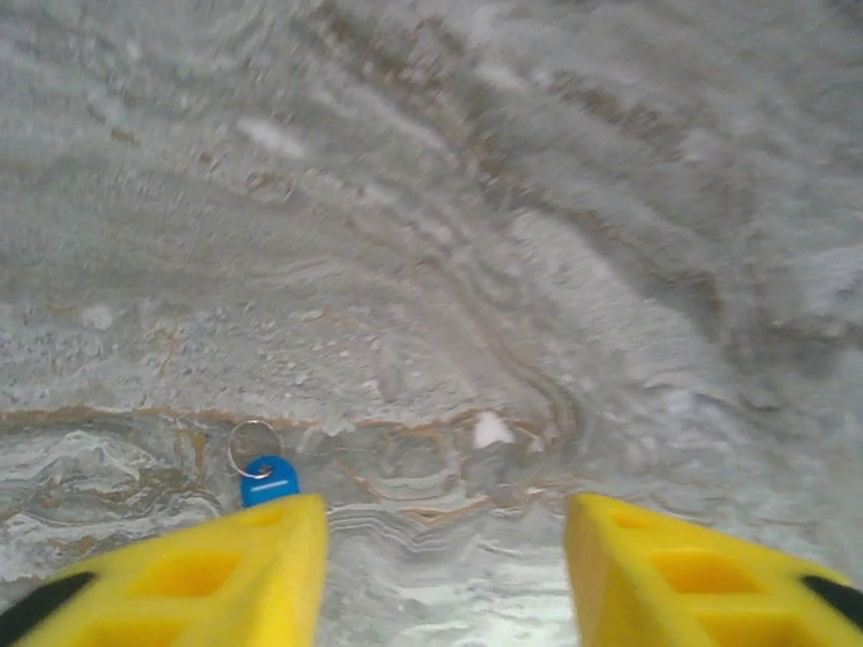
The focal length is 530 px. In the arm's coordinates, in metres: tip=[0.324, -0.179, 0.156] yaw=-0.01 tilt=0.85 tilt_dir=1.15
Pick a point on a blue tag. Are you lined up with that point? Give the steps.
Blue tag: pixel (279, 484)
Where the gripper would land if lowered vertically: (302, 507)
Offset right in the image ≈ -0.011 m
Offset up in the image ≈ 0.009 m
Image right, in the arm's axes = (cos(yaw), sin(yaw)) = (cos(-0.01), sin(-0.01)) = (1.000, -0.010)
Image up, in the arm's axes = (-sin(yaw), cos(yaw)) = (0.010, 1.000)
Move = offset right × image right + offset up × image up = -0.011 × (1.000, -0.010) + 0.009 × (0.010, 1.000) = (-0.011, 0.009) m
Target = tip + move = (0.324, -0.179) + (-0.011, 0.009) = (0.313, -0.170) m
Length of the move = √((-0.011)² + 0.009²) = 0.014 m
Lined up (within 0.02 m)? 0.014 < 0.02, so yes
